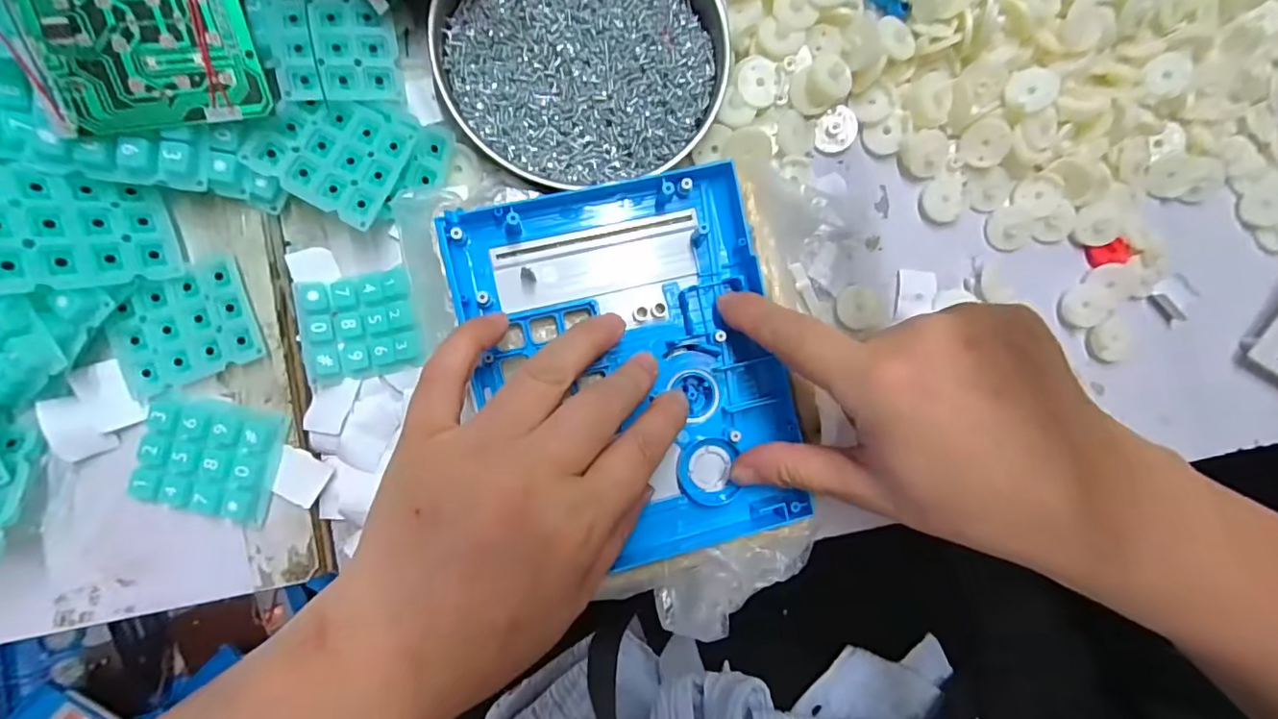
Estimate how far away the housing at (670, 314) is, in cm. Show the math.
Edges: (570, 190), (668, 560)
Physical size ≈ 17.1 cm
Size in pixels = √((668 - 570)² + (560 - 190)²) = 383 px
Focal length ≈ 550 px
Distance from the camera = focal length · physical size / size in pixels = 550 · 17.1 / 383 = 24.6 cm
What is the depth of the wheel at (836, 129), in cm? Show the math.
Edges: (837, 105), (837, 154)
Physical size ≈ 2.5 cm
Size in pixels = 154 - 105 = 49 px
Distance from the camera = focal length · physical size / size in pixels = 550 · 2.5 / 49 = 28.1 cm
